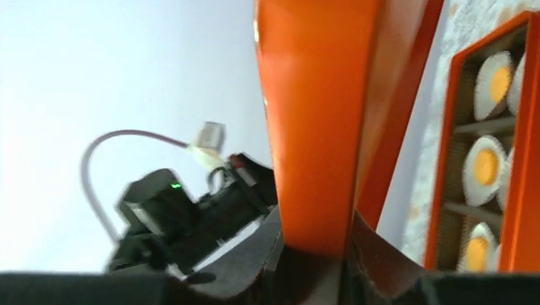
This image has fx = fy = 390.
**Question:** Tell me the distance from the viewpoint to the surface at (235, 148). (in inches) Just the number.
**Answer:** 34.0

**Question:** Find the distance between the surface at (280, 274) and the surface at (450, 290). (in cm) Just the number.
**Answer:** 4.7

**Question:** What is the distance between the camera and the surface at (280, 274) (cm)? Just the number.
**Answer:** 7.4

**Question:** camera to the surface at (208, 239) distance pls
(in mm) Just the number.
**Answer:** 472

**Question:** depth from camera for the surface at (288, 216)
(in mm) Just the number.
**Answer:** 88

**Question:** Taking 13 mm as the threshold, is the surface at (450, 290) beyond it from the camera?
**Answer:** yes

